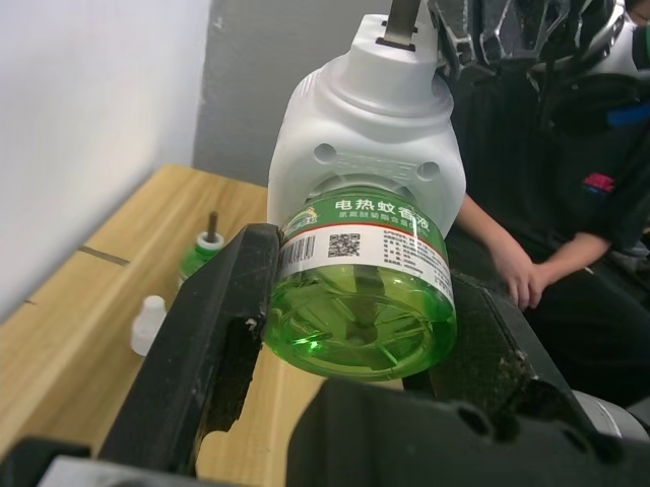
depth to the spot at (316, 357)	9.3 cm
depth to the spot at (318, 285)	7.4 cm
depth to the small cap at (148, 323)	24.7 cm
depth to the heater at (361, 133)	9.3 cm
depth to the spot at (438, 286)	7.6 cm
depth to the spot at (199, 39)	53.4 cm
